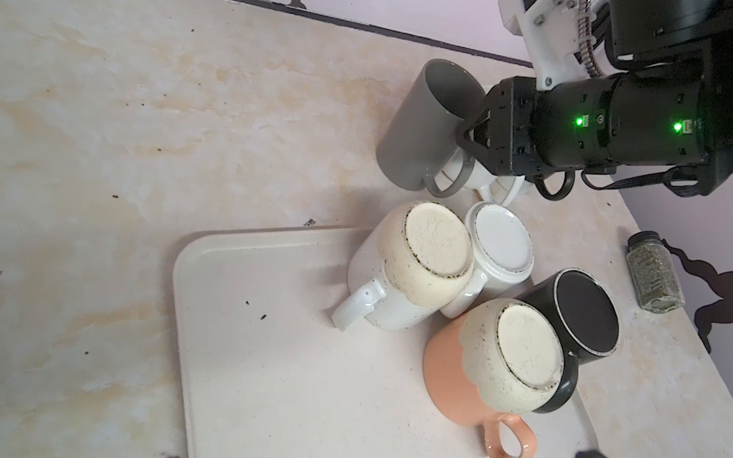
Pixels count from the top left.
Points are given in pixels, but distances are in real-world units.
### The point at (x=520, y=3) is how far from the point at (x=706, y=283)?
59.8 cm

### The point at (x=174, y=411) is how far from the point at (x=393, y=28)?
59.0 cm

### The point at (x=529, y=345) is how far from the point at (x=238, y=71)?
39.4 cm

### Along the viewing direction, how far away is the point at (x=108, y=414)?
26.9 cm

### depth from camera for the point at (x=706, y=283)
64.0 cm

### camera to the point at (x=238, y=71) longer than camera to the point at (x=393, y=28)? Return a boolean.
false

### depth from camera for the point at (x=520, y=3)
31.2 cm

